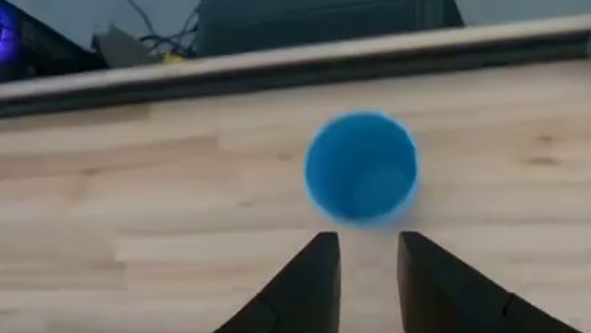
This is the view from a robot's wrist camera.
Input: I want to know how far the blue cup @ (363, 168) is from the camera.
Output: 0.429 m.
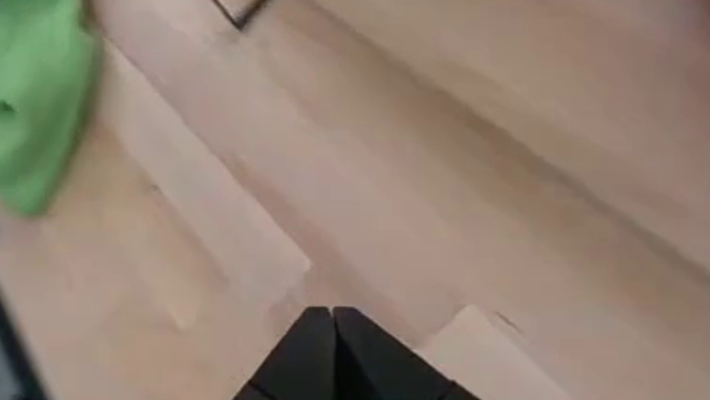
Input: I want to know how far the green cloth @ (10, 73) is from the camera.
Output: 0.446 m.
